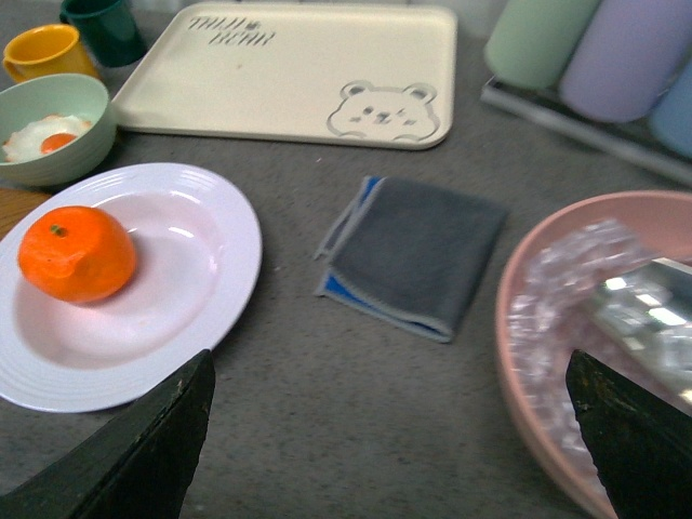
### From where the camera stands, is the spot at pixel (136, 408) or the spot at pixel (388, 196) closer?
The spot at pixel (136, 408)

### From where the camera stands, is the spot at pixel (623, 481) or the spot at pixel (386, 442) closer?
The spot at pixel (623, 481)

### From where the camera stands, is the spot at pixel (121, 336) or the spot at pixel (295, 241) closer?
The spot at pixel (121, 336)

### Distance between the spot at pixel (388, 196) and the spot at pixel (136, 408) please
315 millimetres

